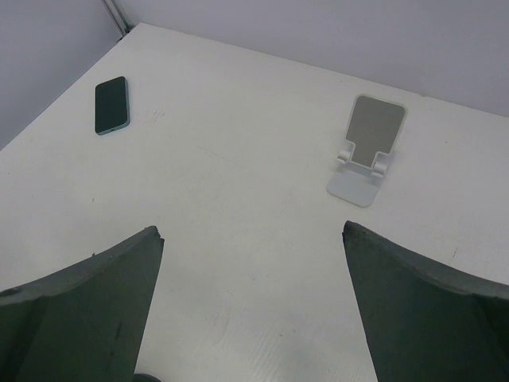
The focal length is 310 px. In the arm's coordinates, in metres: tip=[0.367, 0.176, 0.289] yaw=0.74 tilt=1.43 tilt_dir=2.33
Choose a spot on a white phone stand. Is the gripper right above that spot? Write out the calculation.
White phone stand: pixel (375, 123)
Spot straight below the gripper: (293, 323)
Gap right in the image: about 0.124 m
Gap up in the image: about 0.214 m
Image right, in the arm's axes = (cos(yaw), sin(yaw)) = (cos(0.74), sin(0.74)) = (0.738, 0.674)
Image up, in the arm's axes = (-sin(yaw), cos(yaw)) = (-0.674, 0.738)
Move = gap right * image right + gap up * image up = 0.124 * (0.738, 0.674) + 0.214 * (-0.674, 0.738) = (-0.053, 0.242) m
New position = tip + move = (0.367, 0.176) + (-0.053, 0.242) = (0.314, 0.418) m
Distance to move = sqrt((-0.053)^2 + 0.242^2) = 0.248 m
Lined up (within 0.02 m)? 0.248 >= 0.02, so no
